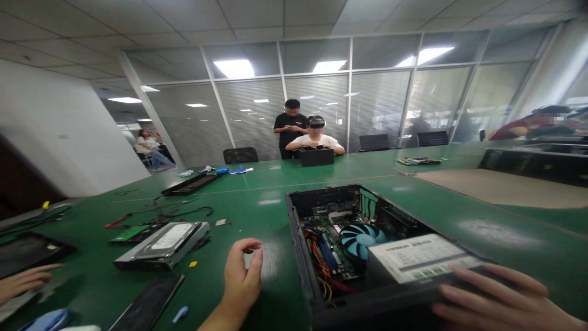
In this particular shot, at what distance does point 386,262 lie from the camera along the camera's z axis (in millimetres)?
212

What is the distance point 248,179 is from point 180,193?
0.429 metres

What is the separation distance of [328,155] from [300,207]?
908mm

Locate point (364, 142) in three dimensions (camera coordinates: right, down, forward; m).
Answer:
(1.169, -0.631, 2.461)

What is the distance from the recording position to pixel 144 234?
0.508 metres

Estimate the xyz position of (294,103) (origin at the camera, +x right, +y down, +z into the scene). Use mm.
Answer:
(-20, -1169, 1878)

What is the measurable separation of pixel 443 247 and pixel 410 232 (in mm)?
74

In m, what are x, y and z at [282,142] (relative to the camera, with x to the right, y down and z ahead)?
(-0.224, -0.581, 2.297)

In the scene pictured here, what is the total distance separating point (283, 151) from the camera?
2.351 metres

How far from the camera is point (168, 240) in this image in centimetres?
41.8

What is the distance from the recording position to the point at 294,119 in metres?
2.083

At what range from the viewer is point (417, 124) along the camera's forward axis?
17.951 ft

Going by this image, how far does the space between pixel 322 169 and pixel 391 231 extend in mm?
940

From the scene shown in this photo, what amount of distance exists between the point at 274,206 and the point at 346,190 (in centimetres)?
34.5

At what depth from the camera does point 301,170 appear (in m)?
1.256

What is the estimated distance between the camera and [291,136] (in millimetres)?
2261

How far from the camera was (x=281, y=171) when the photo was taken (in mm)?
1258
